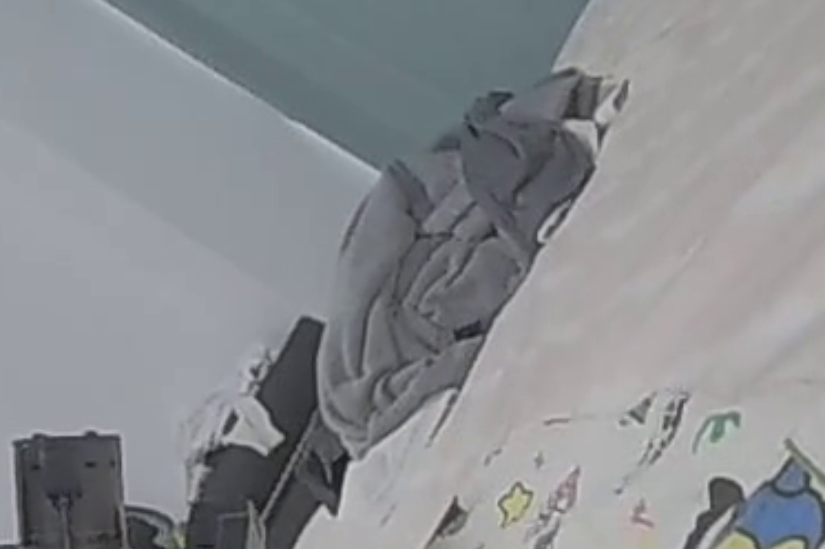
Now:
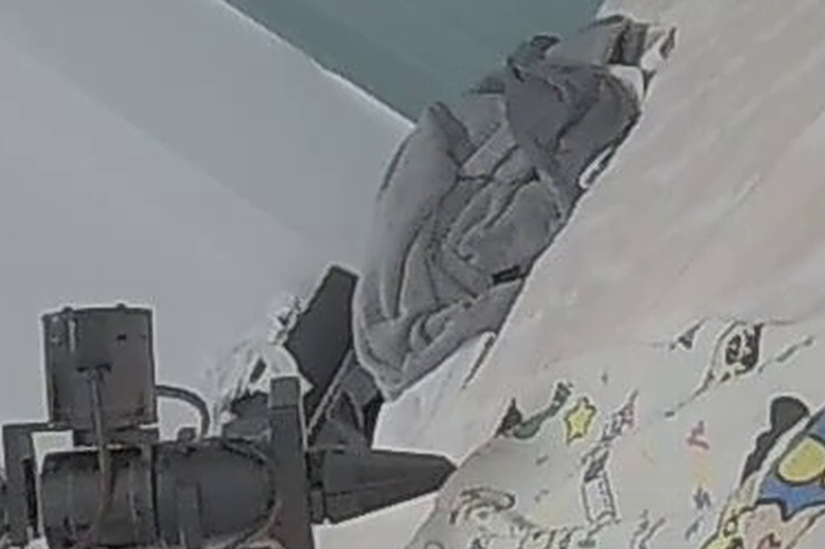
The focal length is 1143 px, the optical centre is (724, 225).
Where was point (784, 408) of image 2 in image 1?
[719, 488]
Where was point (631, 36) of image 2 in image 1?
[586, 89]
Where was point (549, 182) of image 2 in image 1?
[508, 237]
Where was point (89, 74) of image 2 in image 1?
[53, 130]
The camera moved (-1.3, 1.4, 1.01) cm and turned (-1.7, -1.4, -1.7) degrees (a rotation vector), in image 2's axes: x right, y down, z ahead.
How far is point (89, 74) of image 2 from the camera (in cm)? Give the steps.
In image 1: (53, 130)
Lens distortion: too large to triangulate
Depth by eye ≈ 262.5 cm
